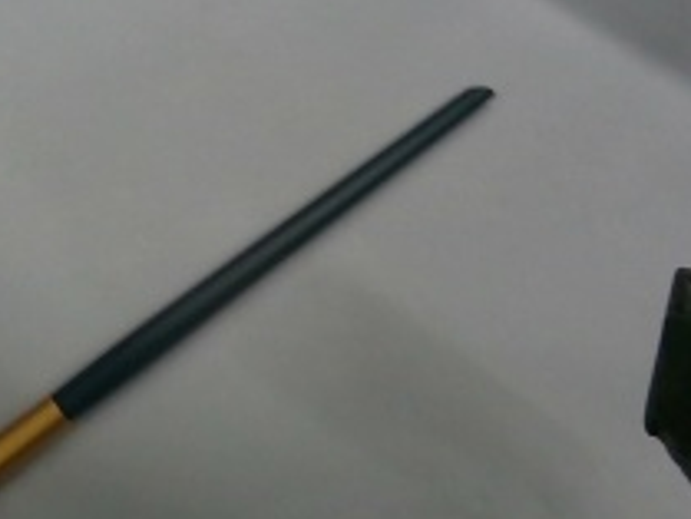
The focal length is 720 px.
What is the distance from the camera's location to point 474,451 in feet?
0.479

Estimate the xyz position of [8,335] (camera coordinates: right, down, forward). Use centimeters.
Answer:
(-7.1, 1.6, 14.3)

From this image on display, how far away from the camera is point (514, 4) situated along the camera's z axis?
16.5 cm

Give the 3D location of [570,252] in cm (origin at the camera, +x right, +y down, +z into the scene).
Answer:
(4.5, -0.1, 15.5)

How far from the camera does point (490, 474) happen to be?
0.477ft

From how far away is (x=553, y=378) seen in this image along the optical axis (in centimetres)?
15.0

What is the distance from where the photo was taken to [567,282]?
6.07 inches

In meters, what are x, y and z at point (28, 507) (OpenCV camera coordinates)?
(-0.064, 0.050, 0.136)

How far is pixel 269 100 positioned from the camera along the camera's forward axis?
0.515 ft

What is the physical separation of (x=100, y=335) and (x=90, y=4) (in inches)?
3.00

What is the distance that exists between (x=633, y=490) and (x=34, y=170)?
5.44 inches

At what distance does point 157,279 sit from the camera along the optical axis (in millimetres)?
147

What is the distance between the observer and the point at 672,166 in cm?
16.1

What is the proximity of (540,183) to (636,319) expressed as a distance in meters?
0.033

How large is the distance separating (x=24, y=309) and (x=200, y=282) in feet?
0.124

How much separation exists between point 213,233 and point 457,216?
51 mm

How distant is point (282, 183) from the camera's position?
153 millimetres

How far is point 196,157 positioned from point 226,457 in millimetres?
64
